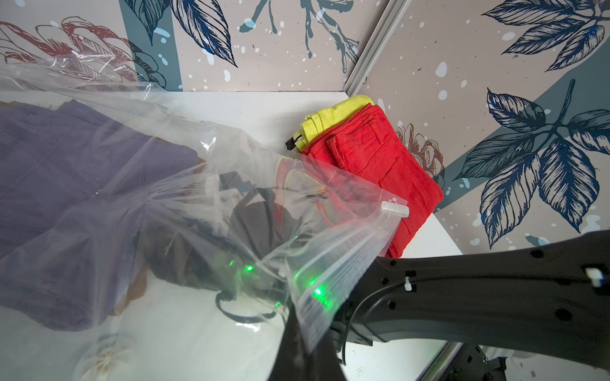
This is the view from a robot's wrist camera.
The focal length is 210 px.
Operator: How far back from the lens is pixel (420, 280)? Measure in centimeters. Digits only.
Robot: 16.6
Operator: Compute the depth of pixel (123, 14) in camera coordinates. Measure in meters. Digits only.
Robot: 0.401
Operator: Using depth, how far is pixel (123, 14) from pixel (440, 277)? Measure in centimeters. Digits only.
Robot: 62.4
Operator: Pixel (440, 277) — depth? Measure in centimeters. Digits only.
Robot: 16.1
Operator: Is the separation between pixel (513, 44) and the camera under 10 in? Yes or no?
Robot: No.
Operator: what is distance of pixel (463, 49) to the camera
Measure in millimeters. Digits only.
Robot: 529
